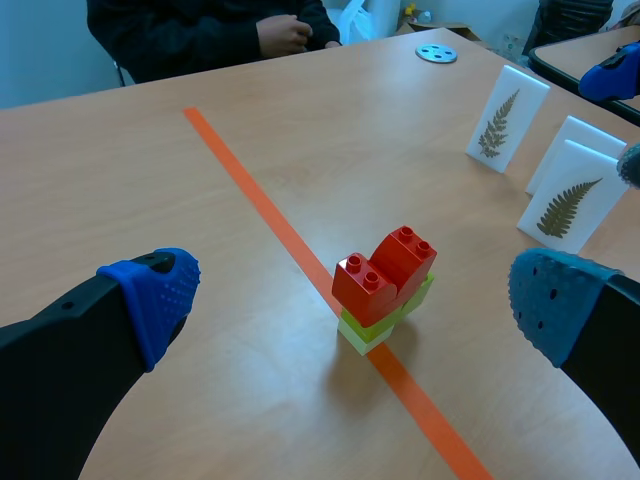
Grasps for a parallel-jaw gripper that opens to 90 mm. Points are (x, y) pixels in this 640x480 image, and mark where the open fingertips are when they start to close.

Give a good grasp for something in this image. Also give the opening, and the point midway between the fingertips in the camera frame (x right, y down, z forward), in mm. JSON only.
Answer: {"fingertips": [[352, 249], [436, 306]], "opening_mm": 72, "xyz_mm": [49, 20, 278]}

